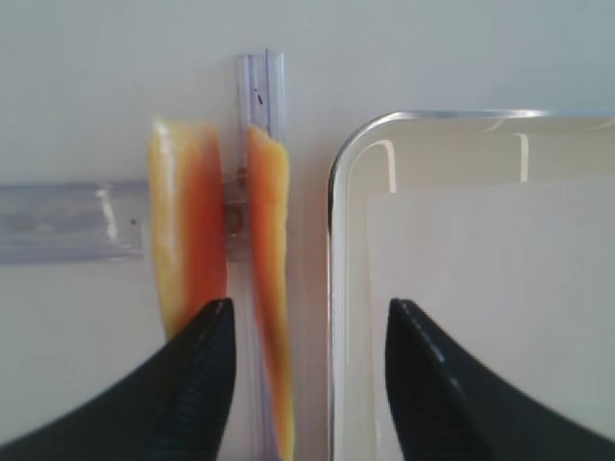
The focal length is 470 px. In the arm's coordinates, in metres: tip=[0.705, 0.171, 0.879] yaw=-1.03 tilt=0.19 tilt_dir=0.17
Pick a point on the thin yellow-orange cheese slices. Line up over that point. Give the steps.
Thin yellow-orange cheese slices: at (269, 287)
Where the gripper would land: (294, 232)
Gap right in the picture ≈ -0.011 m
Gap up in the picture ≈ 0.009 m, after correcting for the viewing angle (in raw pixels, the point is below the landing spot)
Picture right, in the arm's axes = (cos(yaw), sin(yaw)) = (cos(-1.03), sin(-1.03)) = (0.515, -0.857)
Picture up, in the arm's axes = (-sin(yaw), cos(yaw)) = (0.857, 0.515)
Move = gap right × picture right + gap up × picture up = -0.011 × (0.515, -0.857) + 0.009 × (0.857, 0.515) = (0.002, 0.014) m
Goal = tip + move = (0.705, 0.171) + (0.002, 0.014) = (0.707, 0.185) m
Distance to move = √(0.002² + 0.014²) = 0.014 m
Lined up already (within 0.02 m)? 0.014 < 0.02, so yes
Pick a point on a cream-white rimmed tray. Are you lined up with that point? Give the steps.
Cream-white rimmed tray: at (332, 287)
Where the gripper would land: (294, 232)
Gap right in the picture ≈ 0.016 m
Gap up in the picture ≈ -0.026 m
Picture right, in the arm's axes = (cos(yaw), sin(yaw)) = (cos(-1.03), sin(-1.03)) = (0.515, -0.857)
Picture up, in the arm's axes = (-sin(yaw), cos(yaw)) = (0.857, 0.515)
Move = gap right × picture right + gap up × picture up = 0.016 × (0.515, -0.857) + (-0.026) × (0.857, 0.515) = (-0.014, -0.027) m
Goal = tip + move = (0.705, 0.171) + (-0.014, -0.027) = (0.691, 0.144) m
Distance to move = √((-0.014)² + (-0.027)²) = 0.030 m
Lined up (within 0.02 m)? 0.030 ≥ 0.02, so no
